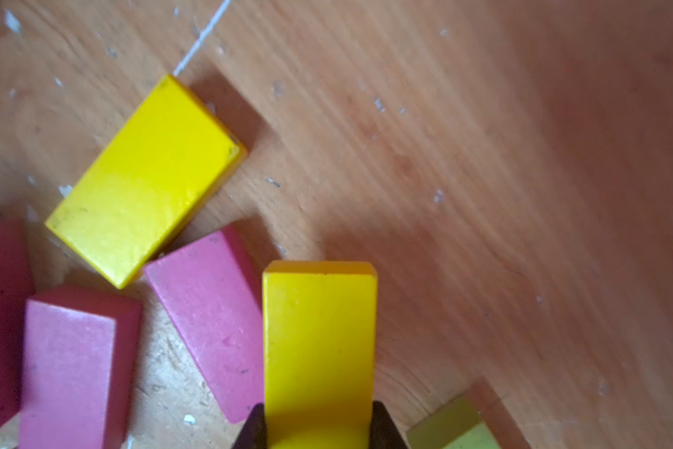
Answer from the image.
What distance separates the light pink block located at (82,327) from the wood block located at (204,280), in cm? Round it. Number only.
4
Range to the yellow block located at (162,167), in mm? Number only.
90
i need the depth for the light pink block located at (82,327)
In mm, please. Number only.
98
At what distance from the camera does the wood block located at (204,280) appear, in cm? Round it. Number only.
10
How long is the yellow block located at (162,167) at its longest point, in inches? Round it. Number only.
2
